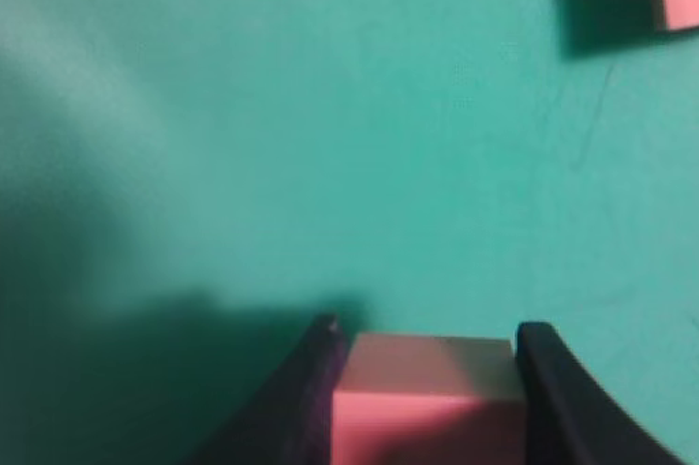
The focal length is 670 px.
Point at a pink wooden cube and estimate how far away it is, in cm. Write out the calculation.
Pixel: (428, 409)
Edges: (332, 428), (524, 428)
Span in pixels = 524 - 332 = 192 px
True span ≈ 3.0 cm
Distance from the camera = focal length · true span / span in pixels = 670 · 3.0 / 192 = 10.5 cm
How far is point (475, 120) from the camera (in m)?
0.19
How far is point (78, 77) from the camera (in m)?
0.22
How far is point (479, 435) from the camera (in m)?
0.10
